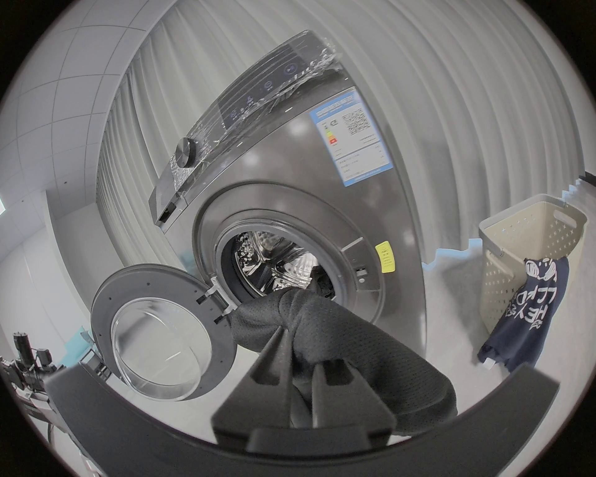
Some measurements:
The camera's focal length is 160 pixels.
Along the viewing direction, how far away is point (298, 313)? about 3.1in
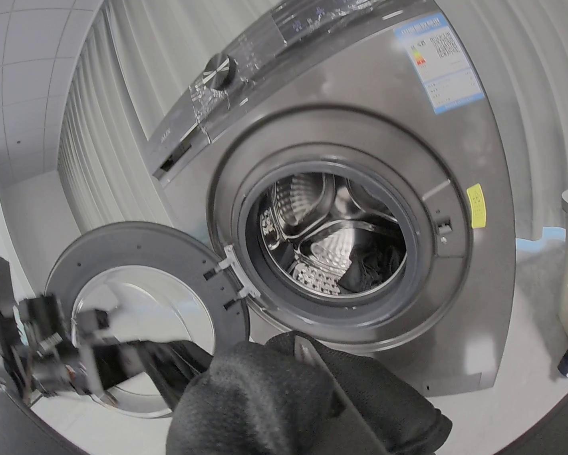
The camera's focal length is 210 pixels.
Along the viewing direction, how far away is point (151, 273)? about 13.5in
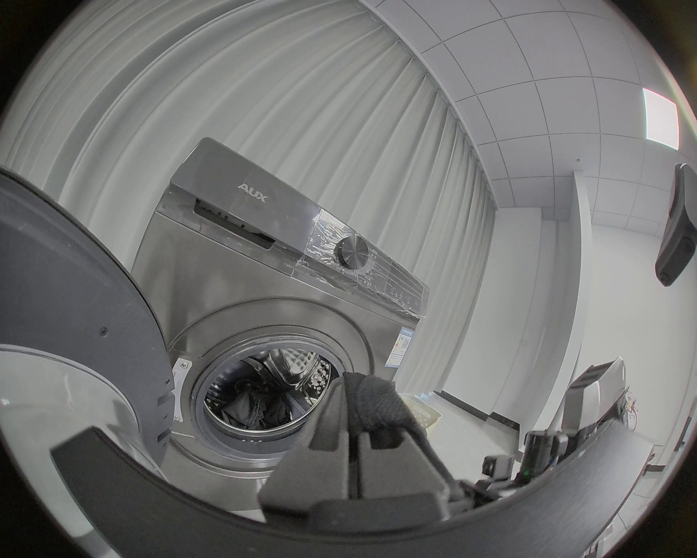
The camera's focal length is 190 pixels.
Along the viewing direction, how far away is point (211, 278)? about 8.6in
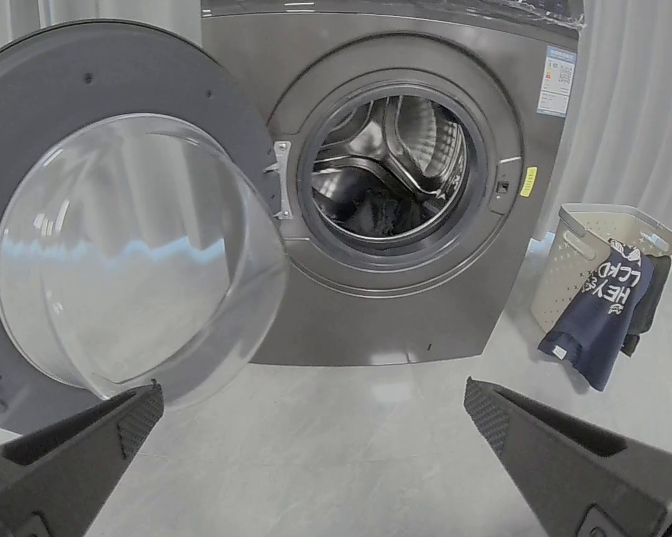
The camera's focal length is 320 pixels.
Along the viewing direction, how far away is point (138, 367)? about 13.1in
